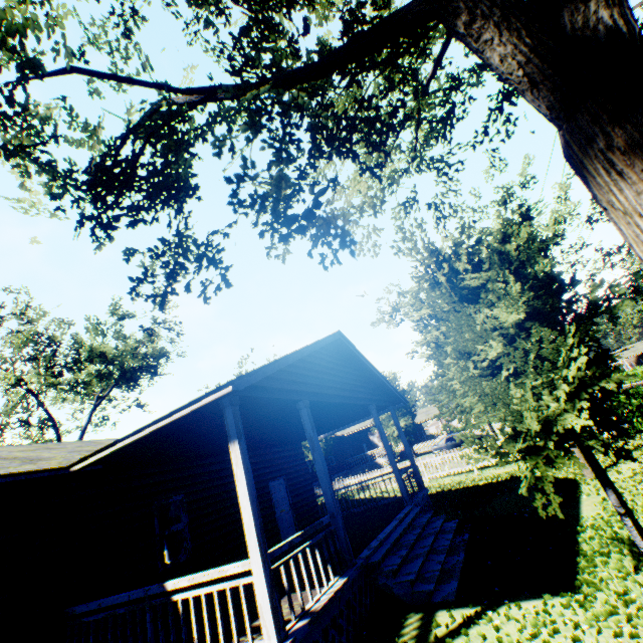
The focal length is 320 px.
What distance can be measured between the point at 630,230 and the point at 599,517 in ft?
32.5

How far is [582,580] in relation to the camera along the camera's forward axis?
522 cm

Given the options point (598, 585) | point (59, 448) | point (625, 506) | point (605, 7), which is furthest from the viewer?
point (59, 448)

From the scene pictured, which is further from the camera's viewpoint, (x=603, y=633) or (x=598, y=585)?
(x=598, y=585)

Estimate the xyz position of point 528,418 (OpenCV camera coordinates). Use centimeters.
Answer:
(294, 137, 455)

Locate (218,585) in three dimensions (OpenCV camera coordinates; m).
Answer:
(-1.55, 3.97, 4.84)

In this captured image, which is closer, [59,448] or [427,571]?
[427,571]

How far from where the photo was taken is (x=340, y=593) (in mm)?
5484

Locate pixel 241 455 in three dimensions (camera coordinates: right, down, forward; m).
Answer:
(-1.28, 2.16, 5.17)

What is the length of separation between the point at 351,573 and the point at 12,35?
7.64m

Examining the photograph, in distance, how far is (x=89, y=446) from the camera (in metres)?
10.1

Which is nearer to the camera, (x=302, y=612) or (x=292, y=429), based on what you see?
(x=302, y=612)

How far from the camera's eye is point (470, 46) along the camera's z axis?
3.11 ft

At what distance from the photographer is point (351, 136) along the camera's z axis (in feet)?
5.70

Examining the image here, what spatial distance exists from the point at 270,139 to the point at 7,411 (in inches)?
1072

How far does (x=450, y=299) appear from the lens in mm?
6039

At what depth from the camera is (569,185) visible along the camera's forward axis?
1204 centimetres

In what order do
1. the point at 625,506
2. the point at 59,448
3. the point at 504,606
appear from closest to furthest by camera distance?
the point at 625,506 → the point at 504,606 → the point at 59,448

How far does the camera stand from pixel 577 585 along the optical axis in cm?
518

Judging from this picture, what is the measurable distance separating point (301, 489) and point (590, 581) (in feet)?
36.0

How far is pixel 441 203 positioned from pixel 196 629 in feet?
22.2

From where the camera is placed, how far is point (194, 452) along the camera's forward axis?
9305 mm

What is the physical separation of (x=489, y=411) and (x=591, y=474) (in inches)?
356
